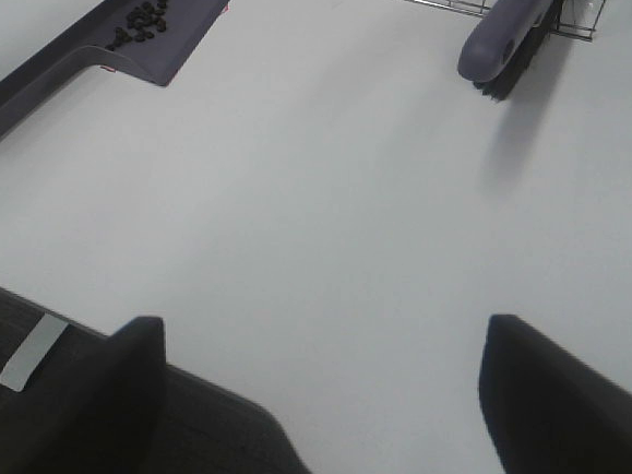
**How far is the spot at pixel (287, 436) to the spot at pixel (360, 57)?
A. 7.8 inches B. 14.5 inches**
B

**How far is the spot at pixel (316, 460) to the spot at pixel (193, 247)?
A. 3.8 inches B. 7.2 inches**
B

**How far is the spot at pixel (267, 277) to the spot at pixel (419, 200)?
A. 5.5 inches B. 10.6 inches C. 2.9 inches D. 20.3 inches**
A

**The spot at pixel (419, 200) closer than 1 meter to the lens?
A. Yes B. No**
A

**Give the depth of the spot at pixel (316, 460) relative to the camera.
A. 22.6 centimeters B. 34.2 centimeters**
B

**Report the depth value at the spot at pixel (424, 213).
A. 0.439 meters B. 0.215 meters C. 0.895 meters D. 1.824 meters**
A

